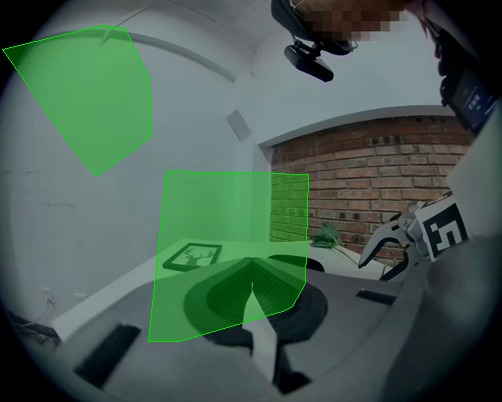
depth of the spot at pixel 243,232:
837 mm.
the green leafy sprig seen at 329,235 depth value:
457 mm.
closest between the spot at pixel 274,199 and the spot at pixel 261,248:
The spot at pixel 261,248.
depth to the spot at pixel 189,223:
653 mm.
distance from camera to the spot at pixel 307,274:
67 mm.
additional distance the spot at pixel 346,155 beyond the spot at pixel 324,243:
81 mm.
